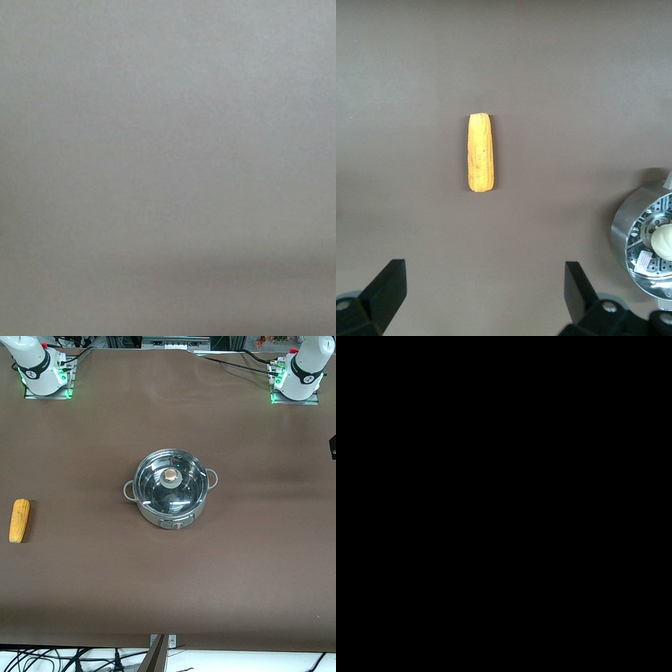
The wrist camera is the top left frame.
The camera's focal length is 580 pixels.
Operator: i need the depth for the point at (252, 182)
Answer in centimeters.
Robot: 55.0 cm
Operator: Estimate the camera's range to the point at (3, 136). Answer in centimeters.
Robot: 60.2 cm
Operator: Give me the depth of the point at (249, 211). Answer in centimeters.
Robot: 55.3 cm
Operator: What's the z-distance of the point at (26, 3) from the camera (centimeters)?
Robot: 58.7 cm
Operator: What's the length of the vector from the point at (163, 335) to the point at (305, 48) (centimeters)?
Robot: 31.2 cm
